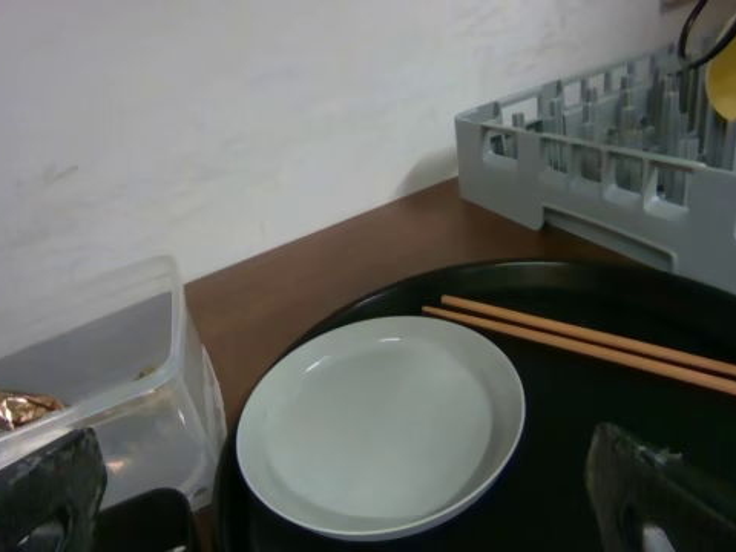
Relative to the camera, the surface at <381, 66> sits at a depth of twenty-five inches.
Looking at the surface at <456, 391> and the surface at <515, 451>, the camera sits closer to the surface at <515, 451>.
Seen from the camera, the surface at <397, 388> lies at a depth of fifteen inches.
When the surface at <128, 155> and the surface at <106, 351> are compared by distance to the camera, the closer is the surface at <106, 351>.
